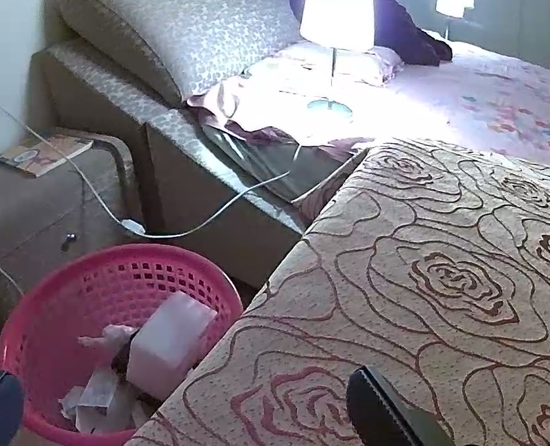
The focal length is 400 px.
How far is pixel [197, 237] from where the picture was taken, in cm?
It's 102.5 centimetres away.

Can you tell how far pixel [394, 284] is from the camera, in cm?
Its depth is about 25.3 centimetres.

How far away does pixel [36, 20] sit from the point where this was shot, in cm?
About 93.2 centimetres.

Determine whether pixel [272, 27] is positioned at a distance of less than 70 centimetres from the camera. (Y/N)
N

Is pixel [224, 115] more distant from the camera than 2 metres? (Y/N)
N

